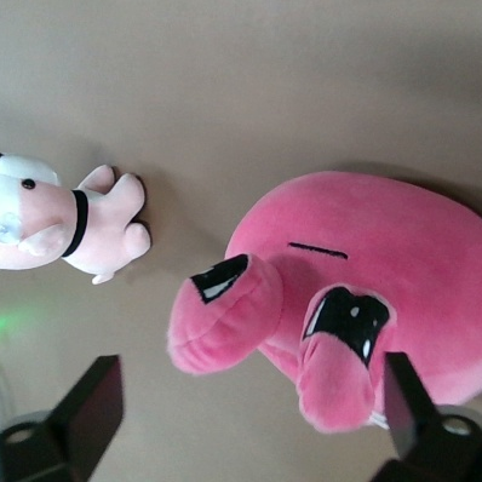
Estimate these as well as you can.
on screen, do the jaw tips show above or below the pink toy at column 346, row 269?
Below
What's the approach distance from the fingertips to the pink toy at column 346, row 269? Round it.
~2 inches
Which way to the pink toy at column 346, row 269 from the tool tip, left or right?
Right
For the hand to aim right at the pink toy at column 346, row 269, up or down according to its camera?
Up
